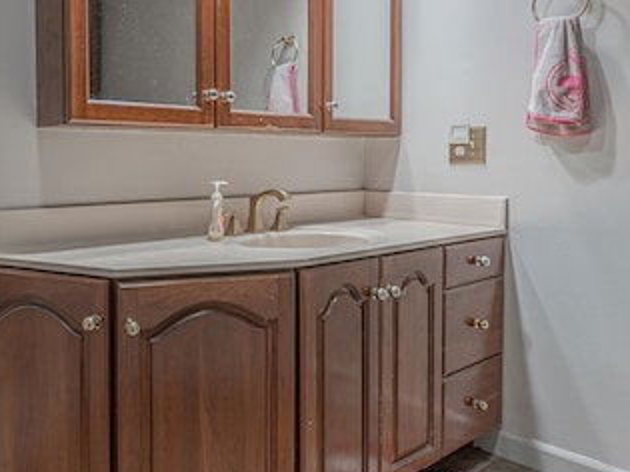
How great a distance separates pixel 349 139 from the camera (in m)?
2.61

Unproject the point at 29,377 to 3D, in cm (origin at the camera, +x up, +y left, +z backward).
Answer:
(-36, 71, -141)

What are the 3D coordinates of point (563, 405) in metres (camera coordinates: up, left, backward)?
(-0.56, -0.80, -2.29)

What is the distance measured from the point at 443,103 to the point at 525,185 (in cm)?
43

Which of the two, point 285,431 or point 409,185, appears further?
point 409,185

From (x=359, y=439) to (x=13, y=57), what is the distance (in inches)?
55.7

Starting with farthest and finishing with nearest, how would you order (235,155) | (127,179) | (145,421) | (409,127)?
(409,127) → (235,155) → (127,179) → (145,421)

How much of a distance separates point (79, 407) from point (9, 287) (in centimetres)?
34

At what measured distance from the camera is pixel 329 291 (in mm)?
1613

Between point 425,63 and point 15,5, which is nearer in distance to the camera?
point 15,5

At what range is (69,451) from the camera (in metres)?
1.39

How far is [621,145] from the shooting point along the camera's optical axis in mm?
2090

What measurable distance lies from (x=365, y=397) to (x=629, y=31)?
1.38m

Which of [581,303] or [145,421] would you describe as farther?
[581,303]

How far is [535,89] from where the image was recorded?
2133 mm

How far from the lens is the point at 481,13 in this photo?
2291mm

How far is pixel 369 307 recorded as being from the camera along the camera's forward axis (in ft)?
5.75

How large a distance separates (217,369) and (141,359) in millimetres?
193

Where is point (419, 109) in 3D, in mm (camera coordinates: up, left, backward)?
(512, -395, -2488)

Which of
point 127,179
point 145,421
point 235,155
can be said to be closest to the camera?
point 145,421

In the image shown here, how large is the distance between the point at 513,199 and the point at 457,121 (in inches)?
13.8

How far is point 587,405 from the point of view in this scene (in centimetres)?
225

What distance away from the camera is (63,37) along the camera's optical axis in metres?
1.41
